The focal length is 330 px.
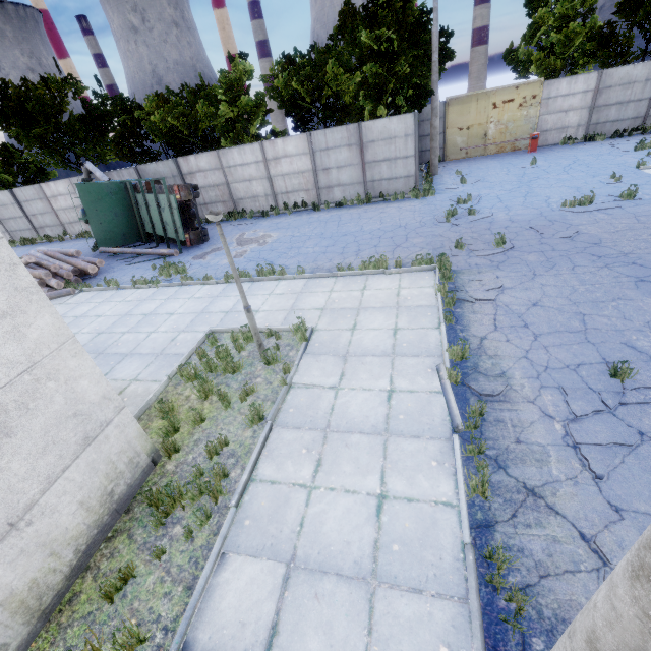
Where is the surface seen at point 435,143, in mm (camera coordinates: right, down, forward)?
(6665, -10965, 19656)

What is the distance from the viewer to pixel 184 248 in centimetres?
1645

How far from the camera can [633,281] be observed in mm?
7605

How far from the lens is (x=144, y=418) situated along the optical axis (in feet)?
21.5

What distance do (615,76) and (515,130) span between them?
5.46 m

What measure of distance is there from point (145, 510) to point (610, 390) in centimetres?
752

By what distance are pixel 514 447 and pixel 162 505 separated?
16.8 ft

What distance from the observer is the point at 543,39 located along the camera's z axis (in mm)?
26703

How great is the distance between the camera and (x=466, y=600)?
3.41 meters

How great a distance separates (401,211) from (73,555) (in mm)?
15618

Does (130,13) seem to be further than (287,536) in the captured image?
Yes

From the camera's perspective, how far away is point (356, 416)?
5.69 m

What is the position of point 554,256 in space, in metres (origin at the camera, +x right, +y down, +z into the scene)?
(6.49, -1.94, 9.21)

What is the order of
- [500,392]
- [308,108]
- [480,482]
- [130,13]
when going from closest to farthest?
[480,482], [500,392], [308,108], [130,13]

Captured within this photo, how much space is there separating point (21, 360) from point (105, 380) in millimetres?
1090

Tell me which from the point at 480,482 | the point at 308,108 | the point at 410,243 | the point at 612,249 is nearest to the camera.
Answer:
the point at 480,482

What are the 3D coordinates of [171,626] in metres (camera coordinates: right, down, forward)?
(-1.74, 3.39, 3.67)

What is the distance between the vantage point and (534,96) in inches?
822

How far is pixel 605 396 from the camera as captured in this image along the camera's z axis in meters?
5.13

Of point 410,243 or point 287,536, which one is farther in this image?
point 410,243

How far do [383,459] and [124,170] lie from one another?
2375 centimetres

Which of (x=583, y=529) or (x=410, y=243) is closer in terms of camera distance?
(x=583, y=529)

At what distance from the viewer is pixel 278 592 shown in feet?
12.1
